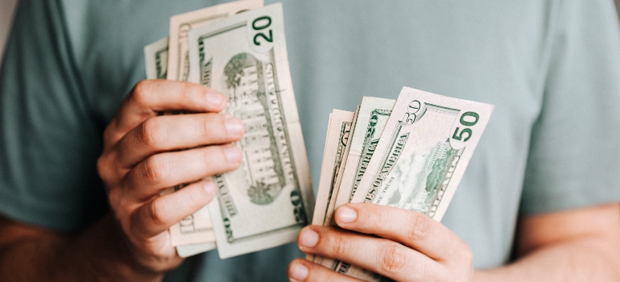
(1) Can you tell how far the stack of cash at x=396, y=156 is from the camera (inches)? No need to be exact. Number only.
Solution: 14
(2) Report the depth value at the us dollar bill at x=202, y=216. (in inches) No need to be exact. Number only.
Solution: 15
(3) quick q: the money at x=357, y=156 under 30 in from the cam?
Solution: Yep
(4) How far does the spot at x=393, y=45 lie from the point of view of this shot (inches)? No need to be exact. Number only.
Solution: 16
